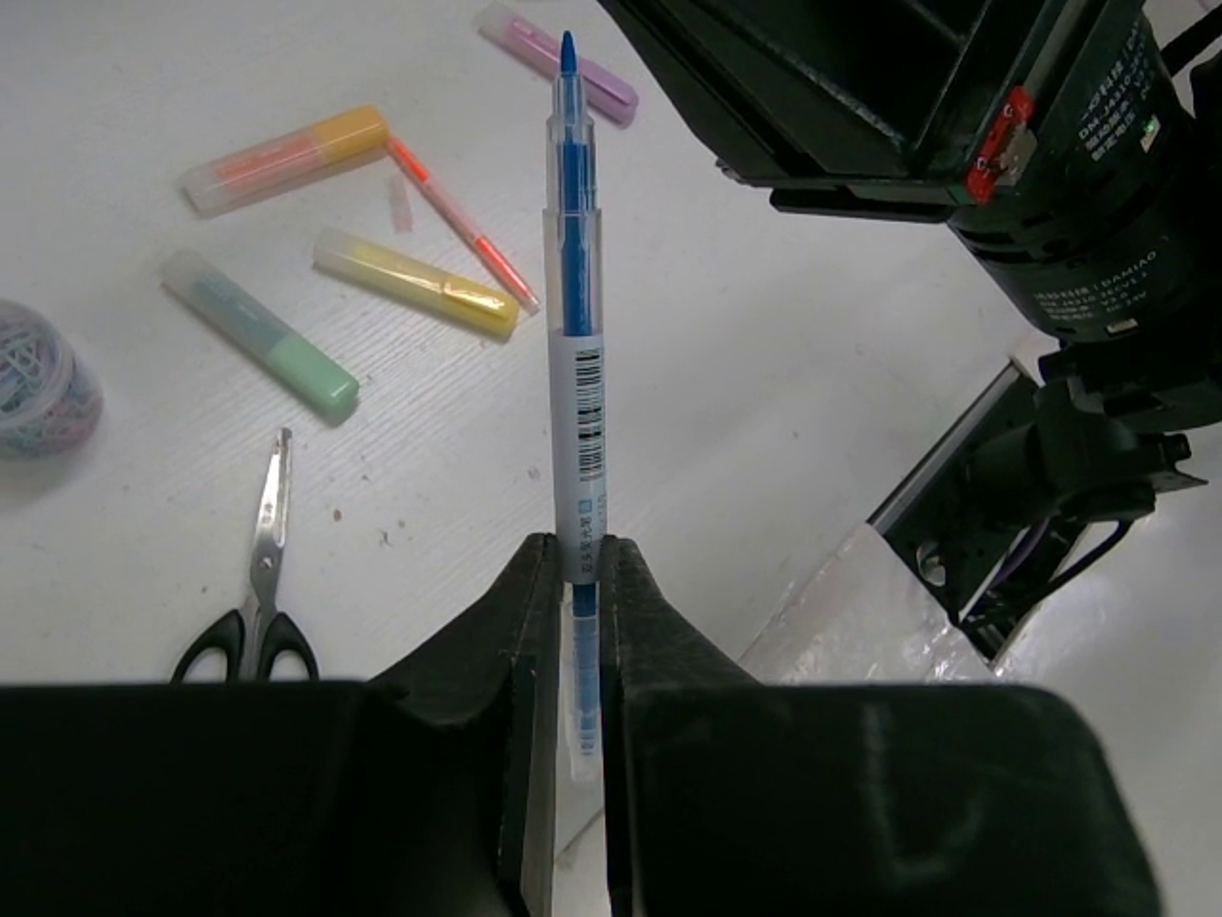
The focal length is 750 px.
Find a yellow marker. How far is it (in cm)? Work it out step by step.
Location: (346, 256)
Edge pixels: (315, 244), (517, 321)
Size in pixels = sqrt((517 - 315)**2 + (321 - 244)**2) = 216 px
True size ~ 12.0 cm
Depth = focal length * true size / size in pixels = 750 * 12.0 / 216 = 41.7 cm
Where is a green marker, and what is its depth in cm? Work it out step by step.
Location: (239, 316)
Edge pixels: (168, 260), (353, 408)
Size in pixels = sqrt((353 - 168)**2 + (408 - 260)**2) = 237 px
True size ~ 12.3 cm
Depth = focal length * true size / size in pixels = 750 * 12.3 / 237 = 38.9 cm
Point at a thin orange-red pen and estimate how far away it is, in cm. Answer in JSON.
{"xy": [401, 153], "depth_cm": 45.3}
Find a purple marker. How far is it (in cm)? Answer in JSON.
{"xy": [520, 37], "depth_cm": 49.8}
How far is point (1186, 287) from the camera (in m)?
0.205
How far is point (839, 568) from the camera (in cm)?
47.5
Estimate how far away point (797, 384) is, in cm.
50.5
